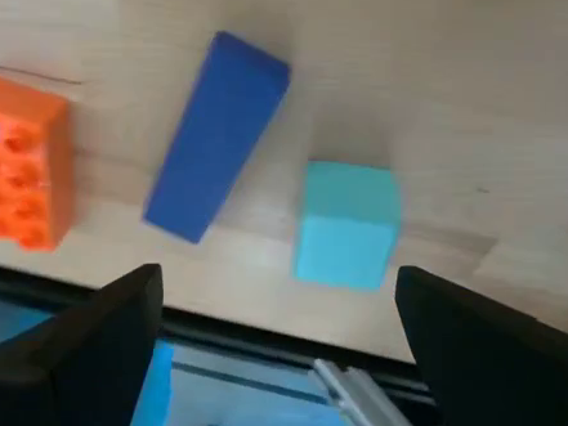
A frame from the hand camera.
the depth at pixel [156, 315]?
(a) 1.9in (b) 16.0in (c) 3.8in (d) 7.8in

(c) 3.8in

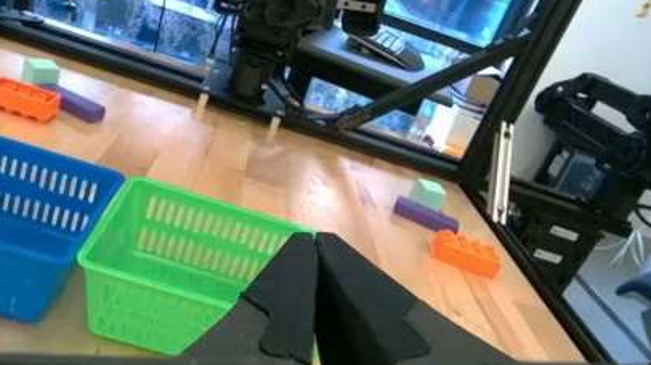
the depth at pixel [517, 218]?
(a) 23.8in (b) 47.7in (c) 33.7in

(c) 33.7in

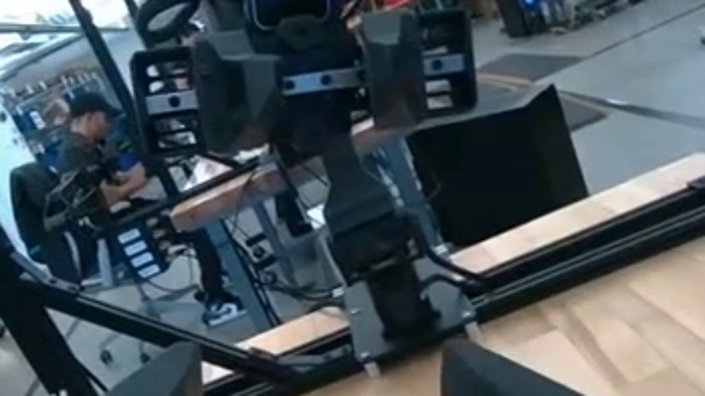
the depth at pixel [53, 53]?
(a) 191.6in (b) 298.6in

(a) 191.6in

